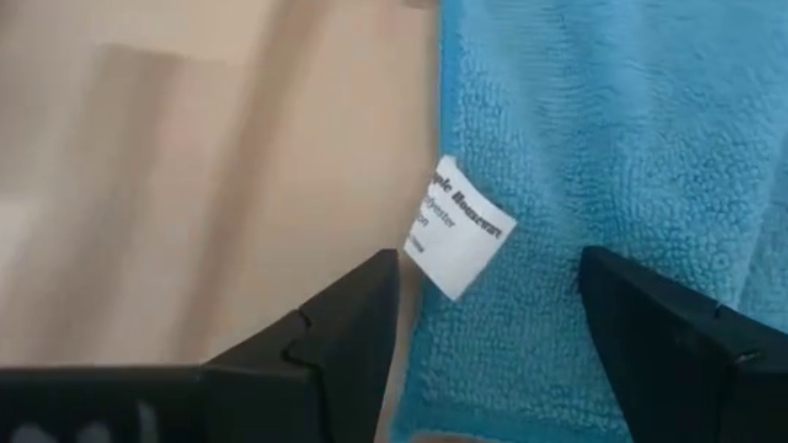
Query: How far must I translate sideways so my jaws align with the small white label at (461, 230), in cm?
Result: 0.7 cm to the left
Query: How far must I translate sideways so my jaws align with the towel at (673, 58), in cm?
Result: 5.0 cm to the right
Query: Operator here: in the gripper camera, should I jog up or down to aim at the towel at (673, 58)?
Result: up
